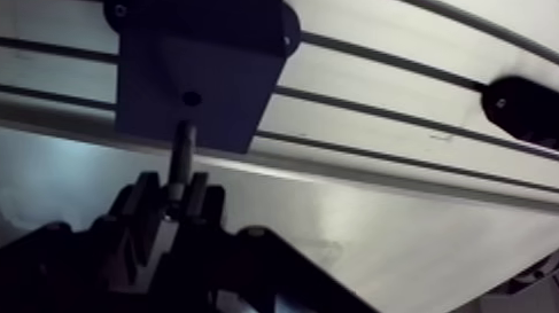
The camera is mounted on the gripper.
the point at x=184, y=51 / the point at x=301, y=189 distance (millimetres): 226
the point at x=437, y=303 / the point at x=448, y=115 distance (millimetres): 487
the point at x=472, y=75 / the point at x=155, y=117 distance (millimetres): 218
the point at x=472, y=75 depth (from camera) (millimetres): 291
the point at x=499, y=61 observed depth (millimetres): 281
far object the point at x=301, y=189 vs the point at x=448, y=115: point at x=301, y=189
the point at x=184, y=51 depth value (millimetres): 185
